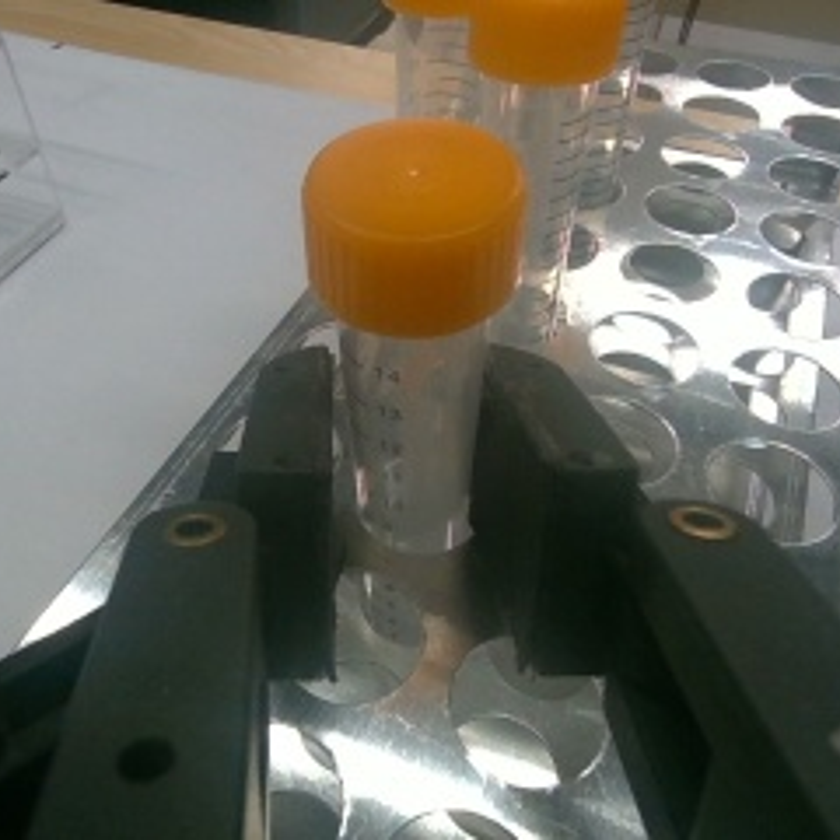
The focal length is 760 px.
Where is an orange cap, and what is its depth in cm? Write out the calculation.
Location: (544, 43)
Endpoints: (470, 43), (617, 43)
Size in the image = 617 − 470 = 147 px
Real size ≈ 2.0 cm
Distance = focal length × real size / size in the image = 760 × 2.0 / 147 = 10.3 cm
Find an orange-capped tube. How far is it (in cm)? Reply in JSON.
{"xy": [414, 183], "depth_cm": 6.9}
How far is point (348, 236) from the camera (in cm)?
6.7
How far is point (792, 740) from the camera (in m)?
0.049
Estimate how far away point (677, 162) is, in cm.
17.4
